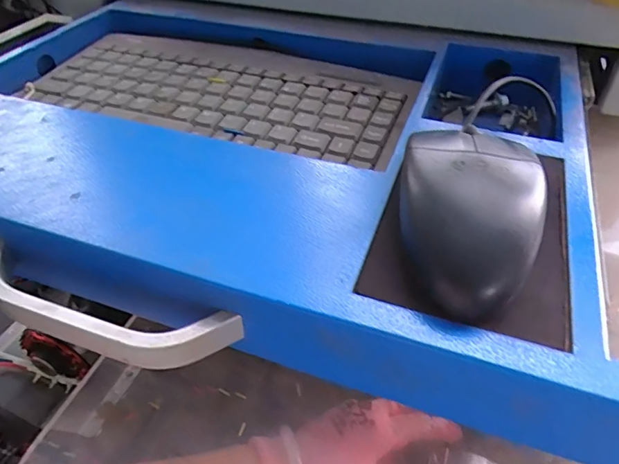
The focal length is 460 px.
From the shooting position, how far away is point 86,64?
0.372 m

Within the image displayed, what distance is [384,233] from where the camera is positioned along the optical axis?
0.677ft

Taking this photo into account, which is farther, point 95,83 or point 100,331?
point 95,83

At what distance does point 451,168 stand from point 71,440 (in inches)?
17.65

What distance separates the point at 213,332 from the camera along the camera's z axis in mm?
190

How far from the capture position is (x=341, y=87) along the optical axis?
1.126 feet

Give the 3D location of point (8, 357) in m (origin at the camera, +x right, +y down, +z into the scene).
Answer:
(-0.329, 0.137, 0.500)

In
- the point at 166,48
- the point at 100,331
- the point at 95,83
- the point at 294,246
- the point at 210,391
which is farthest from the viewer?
the point at 210,391

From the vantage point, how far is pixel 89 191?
0.224 m

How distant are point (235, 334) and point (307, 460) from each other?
8.05 inches

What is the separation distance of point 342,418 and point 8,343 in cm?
39.3

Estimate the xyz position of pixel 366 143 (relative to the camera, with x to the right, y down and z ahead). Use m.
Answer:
(0.037, -0.057, 0.296)

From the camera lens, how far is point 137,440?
493 mm

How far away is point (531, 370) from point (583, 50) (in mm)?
309

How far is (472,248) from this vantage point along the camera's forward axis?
0.560 ft

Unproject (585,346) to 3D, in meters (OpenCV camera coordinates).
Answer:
(0.099, 0.041, 0.164)

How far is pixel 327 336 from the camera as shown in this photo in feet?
0.608

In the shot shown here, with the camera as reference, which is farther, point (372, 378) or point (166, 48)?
point (166, 48)

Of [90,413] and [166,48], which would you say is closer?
[166,48]

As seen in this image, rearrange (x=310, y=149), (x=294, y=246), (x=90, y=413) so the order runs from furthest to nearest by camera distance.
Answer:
(x=90, y=413) > (x=310, y=149) > (x=294, y=246)

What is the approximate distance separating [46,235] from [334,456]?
26.5cm

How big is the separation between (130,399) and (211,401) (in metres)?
0.095

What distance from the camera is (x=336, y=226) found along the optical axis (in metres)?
0.256
